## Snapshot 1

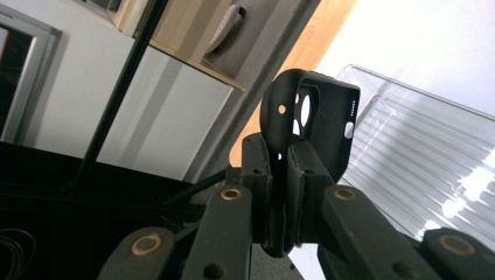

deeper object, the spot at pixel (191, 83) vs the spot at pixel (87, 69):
The spot at pixel (191, 83).
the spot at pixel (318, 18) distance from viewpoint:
43cm.
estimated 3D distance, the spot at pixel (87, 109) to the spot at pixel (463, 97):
134cm.
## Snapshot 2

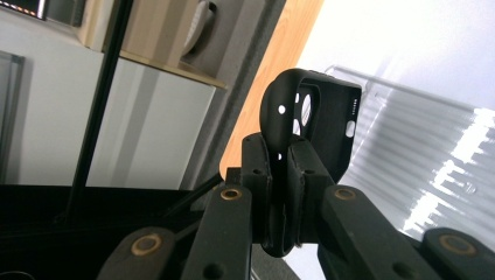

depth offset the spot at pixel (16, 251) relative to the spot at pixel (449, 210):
69cm.
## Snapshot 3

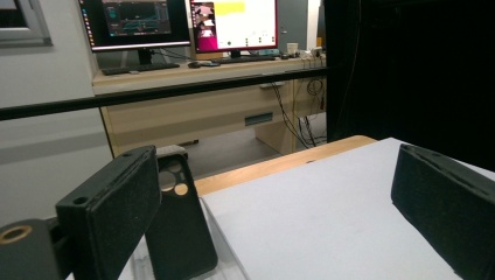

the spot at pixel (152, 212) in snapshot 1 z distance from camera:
123cm.
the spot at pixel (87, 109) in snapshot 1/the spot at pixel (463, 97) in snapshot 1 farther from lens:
The spot at pixel (87, 109) in snapshot 1.
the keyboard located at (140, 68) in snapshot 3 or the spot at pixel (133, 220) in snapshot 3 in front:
The spot at pixel (133, 220) in snapshot 3.
